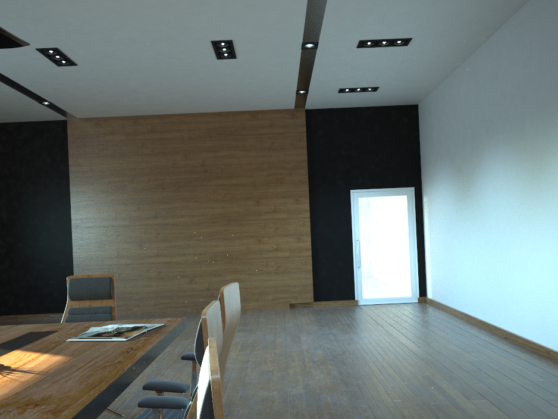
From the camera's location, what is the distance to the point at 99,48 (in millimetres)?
6432

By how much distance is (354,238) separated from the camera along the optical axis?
9.85 metres

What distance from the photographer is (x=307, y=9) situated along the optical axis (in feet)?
18.4

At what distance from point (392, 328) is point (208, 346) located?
6.49 metres

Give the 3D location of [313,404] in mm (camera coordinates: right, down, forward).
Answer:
(276, 1574, 4190)

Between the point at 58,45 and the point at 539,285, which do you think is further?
the point at 58,45

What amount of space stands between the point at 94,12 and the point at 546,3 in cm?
450

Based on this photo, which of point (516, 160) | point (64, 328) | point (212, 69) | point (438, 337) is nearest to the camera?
point (64, 328)

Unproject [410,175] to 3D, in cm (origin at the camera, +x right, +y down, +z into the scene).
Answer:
(247, -63, 993)

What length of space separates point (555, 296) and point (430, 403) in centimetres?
202

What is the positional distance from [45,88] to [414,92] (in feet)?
19.4

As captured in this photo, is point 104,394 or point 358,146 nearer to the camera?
point 104,394

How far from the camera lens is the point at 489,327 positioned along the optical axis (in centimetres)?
682

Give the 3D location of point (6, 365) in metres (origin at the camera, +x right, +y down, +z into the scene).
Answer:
(-1.34, 0.77, 2.57)

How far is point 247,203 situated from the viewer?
9802 millimetres

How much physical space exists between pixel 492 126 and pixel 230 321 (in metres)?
5.11

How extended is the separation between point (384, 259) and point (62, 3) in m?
6.87

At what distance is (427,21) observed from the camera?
6045 millimetres

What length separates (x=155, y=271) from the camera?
974 centimetres

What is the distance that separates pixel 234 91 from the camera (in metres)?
8.55

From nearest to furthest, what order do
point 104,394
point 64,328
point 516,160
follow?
point 104,394, point 64,328, point 516,160

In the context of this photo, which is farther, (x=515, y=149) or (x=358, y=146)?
(x=358, y=146)

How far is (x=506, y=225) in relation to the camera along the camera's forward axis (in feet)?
20.6
